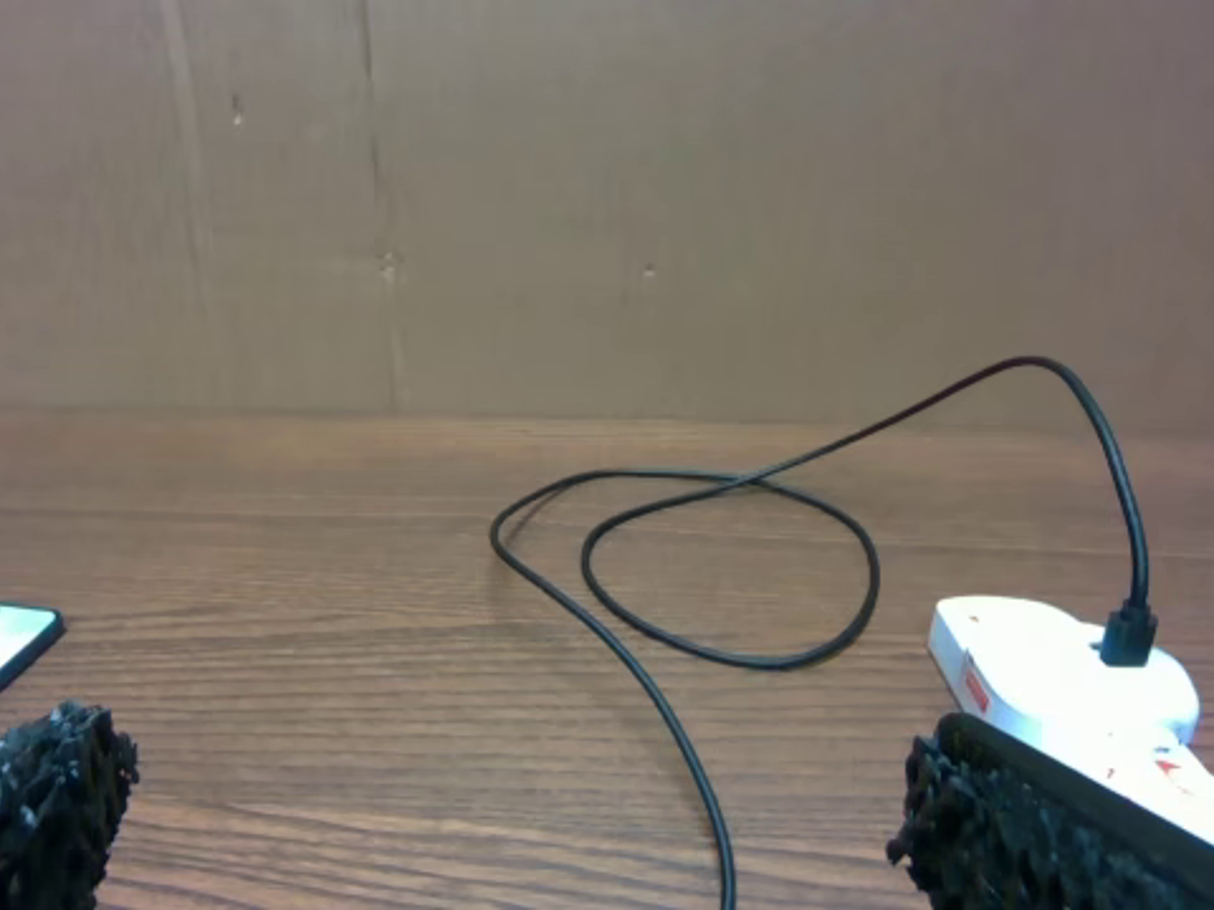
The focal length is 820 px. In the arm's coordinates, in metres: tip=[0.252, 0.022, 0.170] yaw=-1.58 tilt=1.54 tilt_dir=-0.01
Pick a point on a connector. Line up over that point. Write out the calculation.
Connector: at (1129, 630)
Spot straight below the gripper: below the picture
Error right in the picture ≈ 0.202 m
Error up in the picture ≈ 0.153 m
Picture right, in the arm's axes = (cos(yaw), sin(yaw)) = (cos(-1.58), sin(-1.58)) = (-0.009, -1.000)
Picture up, in the arm's axes = (-sin(yaw), cos(yaw)) = (1.000, -0.009)
Move = error right * picture right + error up * picture up = 0.202 * (-0.009, -1.000) + 0.153 * (1.000, -0.009) = (0.151, -0.203) m
New position = tip + move = (0.252, 0.022) + (0.151, -0.203) = (0.403, -0.181) m
Distance to move = sqrt(0.151^2 + (-0.203)^2) = 0.253 m
Lined up before moving (within 0.02 m)? 0.253 >= 0.02, so no
